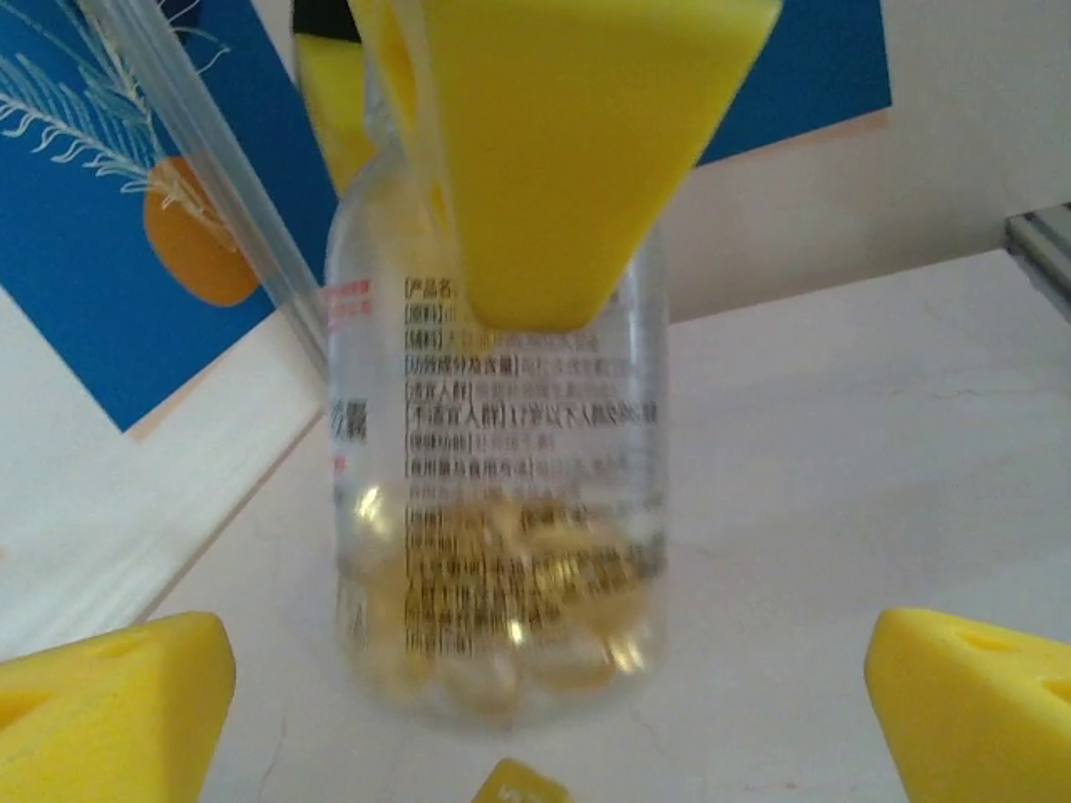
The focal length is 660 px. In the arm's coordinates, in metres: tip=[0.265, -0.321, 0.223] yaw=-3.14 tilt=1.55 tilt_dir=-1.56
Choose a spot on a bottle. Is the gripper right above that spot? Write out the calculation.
Bottle: at (499, 455)
Going straight down, the gripper lands at: (547, 645)
Error right in the image ≈ 0.007 m (measured parallel to the ground, though from here the point appears left of the landing spot)
Error up in the image ≈ -0.003 m
Image right, in the arm's axes = (cos(yaw), sin(yaw)) = (cos(-3.14), sin(-3.14)) = (-1.000, -0.002)
Image up, in the arm's axes = (-sin(yaw), cos(yaw)) = (0.002, -1.000)
Move = error right * image right + error up * image up = 0.007 * (-1.000, -0.002) + (-0.003) * (0.002, -1.000) = (-0.007, 0.003) m
New position = tip + move = (0.265, -0.321) + (-0.007, 0.003) = (0.258, -0.318) m
Length of the move = sqrt((-0.007)^2 + 0.003^2) = 0.008 m
Lined up (within 0.02 m)? 0.008 < 0.02, so yes
